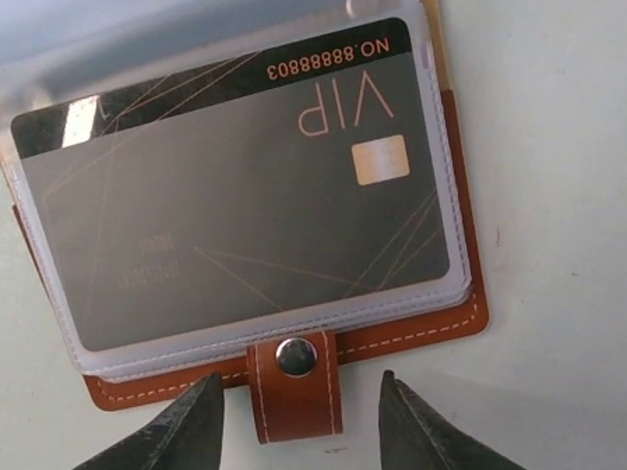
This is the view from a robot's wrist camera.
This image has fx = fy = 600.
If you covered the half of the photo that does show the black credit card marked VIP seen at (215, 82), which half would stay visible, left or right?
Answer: right
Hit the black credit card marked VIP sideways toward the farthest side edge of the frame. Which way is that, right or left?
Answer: right
